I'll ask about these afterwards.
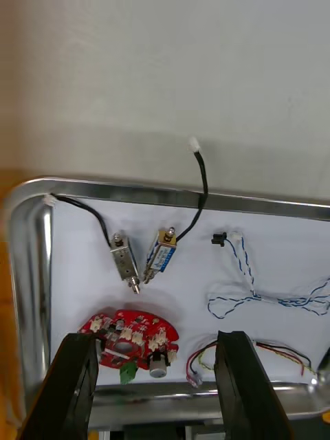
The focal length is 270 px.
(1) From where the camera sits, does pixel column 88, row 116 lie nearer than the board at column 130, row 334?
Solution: yes
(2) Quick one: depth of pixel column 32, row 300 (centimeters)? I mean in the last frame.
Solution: Its depth is about 20.9 centimeters.
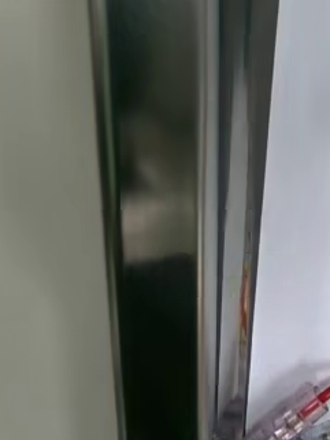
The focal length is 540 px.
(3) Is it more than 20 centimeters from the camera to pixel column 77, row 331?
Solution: no
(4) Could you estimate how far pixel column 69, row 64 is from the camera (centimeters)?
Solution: About 10.7 centimeters.
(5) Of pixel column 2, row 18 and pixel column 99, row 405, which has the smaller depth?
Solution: Pixel column 2, row 18 is nearer.
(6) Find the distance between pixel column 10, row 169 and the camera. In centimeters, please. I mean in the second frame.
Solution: It's roughly 11.6 centimeters from the lens.
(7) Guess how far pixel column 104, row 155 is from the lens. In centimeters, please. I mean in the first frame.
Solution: The depth is 18.2 centimeters.
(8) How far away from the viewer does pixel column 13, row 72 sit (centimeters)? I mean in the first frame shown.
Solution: Roughly 15.6 centimeters from the viewpoint.
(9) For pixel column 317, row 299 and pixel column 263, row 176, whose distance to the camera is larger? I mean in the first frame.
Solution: Pixel column 317, row 299 is further.
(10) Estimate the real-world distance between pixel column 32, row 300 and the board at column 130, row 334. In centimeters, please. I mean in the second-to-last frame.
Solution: It comes to 8.6 centimeters.
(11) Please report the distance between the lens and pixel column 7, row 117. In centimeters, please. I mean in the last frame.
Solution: It's 11.1 centimeters away.
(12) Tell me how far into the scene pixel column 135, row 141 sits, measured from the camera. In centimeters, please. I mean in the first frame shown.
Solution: 18.1 centimeters or so.
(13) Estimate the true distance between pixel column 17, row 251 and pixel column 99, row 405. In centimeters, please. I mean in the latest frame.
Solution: Somewhere around 4.8 centimeters.
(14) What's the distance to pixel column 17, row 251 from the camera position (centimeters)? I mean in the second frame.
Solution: Roughly 12.4 centimeters from the viewpoint.
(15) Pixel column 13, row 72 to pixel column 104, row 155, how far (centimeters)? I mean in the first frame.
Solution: About 7.0 centimeters.
